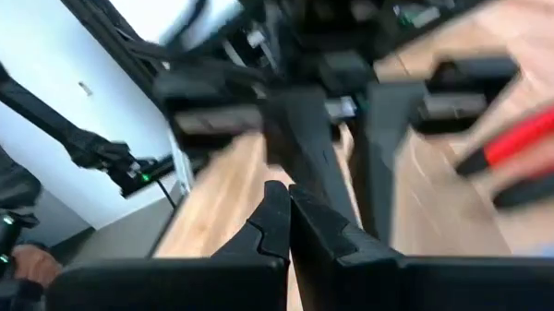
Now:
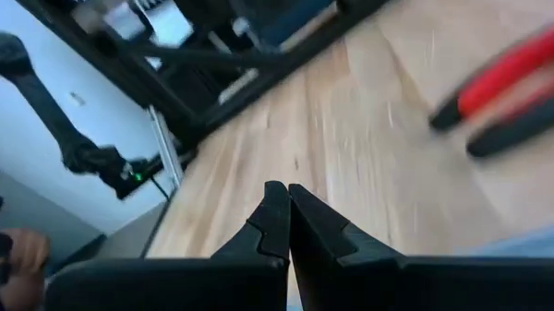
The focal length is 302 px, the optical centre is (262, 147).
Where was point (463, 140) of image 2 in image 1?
[489, 190]
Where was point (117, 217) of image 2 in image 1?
[111, 212]
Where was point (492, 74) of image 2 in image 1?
[520, 130]
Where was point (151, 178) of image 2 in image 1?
[157, 180]
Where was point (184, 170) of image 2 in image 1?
[195, 176]
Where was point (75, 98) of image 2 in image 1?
[82, 87]
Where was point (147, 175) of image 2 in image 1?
[154, 176]
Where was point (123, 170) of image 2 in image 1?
[131, 168]
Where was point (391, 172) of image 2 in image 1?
[414, 208]
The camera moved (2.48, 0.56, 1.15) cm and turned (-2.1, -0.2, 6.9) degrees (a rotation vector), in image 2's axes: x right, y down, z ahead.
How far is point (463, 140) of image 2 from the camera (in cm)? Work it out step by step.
Match in image 1: (489, 190)
Lens distortion: small
With the camera's turn undone = (489, 190) rotated by (2.1, 0.2, -6.9) degrees = (493, 151)
Disparity in x = 493 - 463 = 30 px
Pixels from centre = 493 - 262 = 231 px
Depth = (focal length * move right - pixels from centre * move ahead) / disparity = (302 * 2.48 - 231 * 1.15) / 30 = (748.96 - 265.65) / 30 = 483.31 / 30 = 16.1 cm
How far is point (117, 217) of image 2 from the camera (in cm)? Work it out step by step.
Match in image 1: (111, 212)
Lens distortion: small
With the camera's turn undone = (111, 212) rotated by (2.1, 0.2, -6.9) degrees = (122, 218)
Disparity in x = 122 - 117 = 5 px, too small to triangulate
Depth ≈ 310.2 cm
